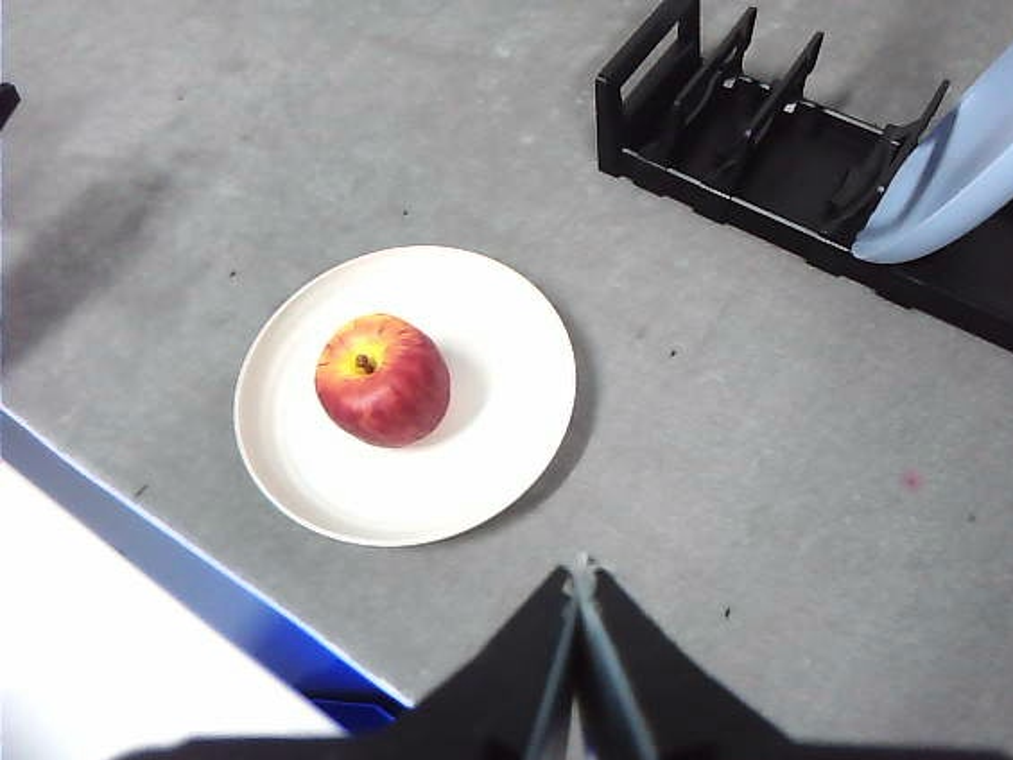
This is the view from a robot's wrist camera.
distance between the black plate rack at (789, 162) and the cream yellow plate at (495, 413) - 27.6 centimeters
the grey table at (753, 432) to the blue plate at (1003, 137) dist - 19.9 centimeters
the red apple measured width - 7.5 centimeters
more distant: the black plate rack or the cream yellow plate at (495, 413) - The black plate rack
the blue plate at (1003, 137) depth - 40.0 centimeters
